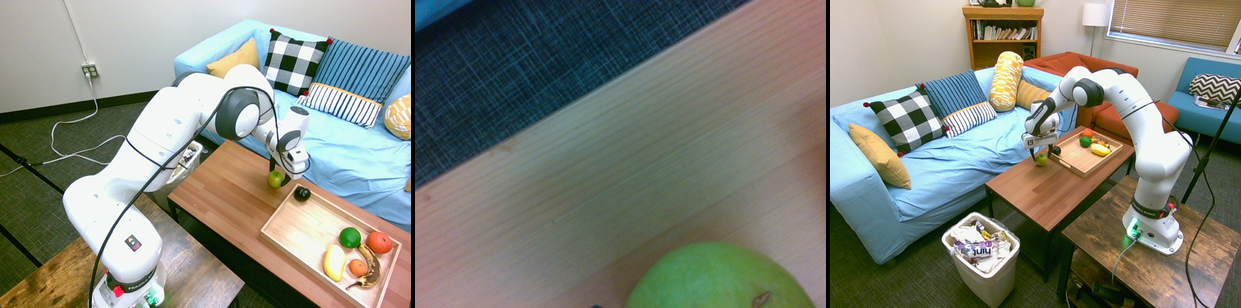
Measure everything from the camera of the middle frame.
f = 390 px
[request] Camera distance of the spot at pixel (454, 236)?
[reply] Approx. 13.1cm.
[request] Estimate depth: the spot at pixel (570, 130).
[reply] Approx. 12.9cm.
[request] Give the depth of the spot at pixel (657, 236) relative to the camera.
[reply] Approx. 13.6cm.
[request] Could you estimate how far the spot at pixel (807, 48) is from the camera?
[reply] Approx. 13.6cm.
[request] the depth at the spot at pixel (798, 228)?
[reply] Approx. 13.9cm.
[request] How far is the spot at pixel (598, 160) from me, looking through this camera?
[reply] Approx. 13.0cm.
